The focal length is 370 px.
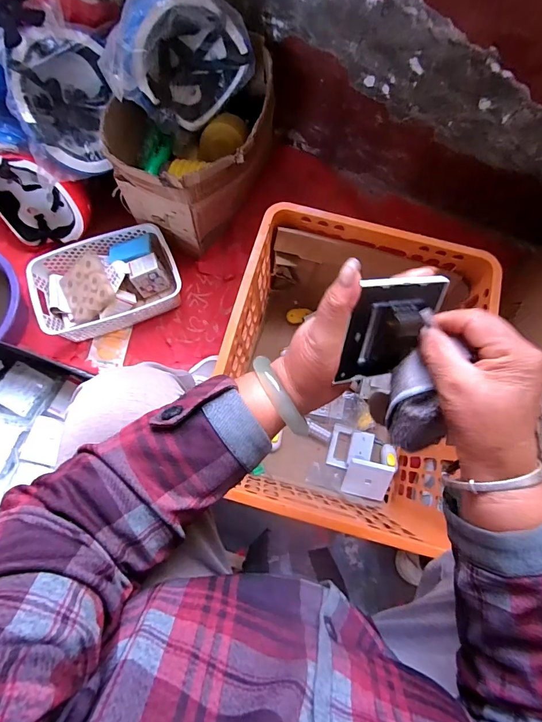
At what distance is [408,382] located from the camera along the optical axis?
0.274 meters

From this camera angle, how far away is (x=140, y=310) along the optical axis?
30.99 inches

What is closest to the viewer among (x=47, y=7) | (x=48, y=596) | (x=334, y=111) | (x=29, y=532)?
(x=48, y=596)

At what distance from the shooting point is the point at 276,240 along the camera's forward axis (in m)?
0.647

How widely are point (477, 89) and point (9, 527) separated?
908mm

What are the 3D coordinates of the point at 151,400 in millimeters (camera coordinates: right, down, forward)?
(-111, 36, 342)

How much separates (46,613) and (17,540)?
5.5cm

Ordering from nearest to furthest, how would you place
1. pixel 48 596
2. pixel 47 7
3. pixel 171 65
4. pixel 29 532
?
pixel 48 596
pixel 29 532
pixel 47 7
pixel 171 65

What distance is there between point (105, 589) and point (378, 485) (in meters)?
0.594

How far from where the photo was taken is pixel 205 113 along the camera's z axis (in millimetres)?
728

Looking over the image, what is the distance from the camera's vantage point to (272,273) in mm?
720

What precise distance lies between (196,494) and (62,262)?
29.31 inches

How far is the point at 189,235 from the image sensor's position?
805 mm

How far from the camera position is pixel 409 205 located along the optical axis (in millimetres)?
889

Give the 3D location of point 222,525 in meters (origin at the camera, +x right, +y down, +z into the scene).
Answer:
(-0.096, 0.325, 0.744)

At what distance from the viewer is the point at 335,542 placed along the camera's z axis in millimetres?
755

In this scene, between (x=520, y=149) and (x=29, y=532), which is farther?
(x=520, y=149)

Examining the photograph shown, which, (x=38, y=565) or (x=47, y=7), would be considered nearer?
(x=38, y=565)

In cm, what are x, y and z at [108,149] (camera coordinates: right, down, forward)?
(-29.7, -38.8, 65.6)

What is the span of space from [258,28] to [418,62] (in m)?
0.335

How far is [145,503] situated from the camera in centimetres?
26.9

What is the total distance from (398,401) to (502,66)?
691mm

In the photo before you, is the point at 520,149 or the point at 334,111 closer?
the point at 520,149
